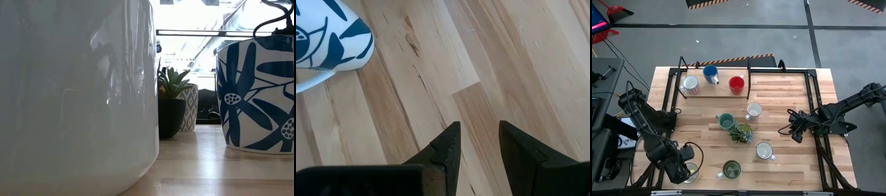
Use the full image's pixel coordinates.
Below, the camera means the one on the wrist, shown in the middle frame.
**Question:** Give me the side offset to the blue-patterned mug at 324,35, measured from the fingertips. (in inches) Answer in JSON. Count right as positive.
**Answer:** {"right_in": -5.0}

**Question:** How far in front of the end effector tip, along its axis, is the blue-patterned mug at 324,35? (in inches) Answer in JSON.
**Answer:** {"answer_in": 2.3}

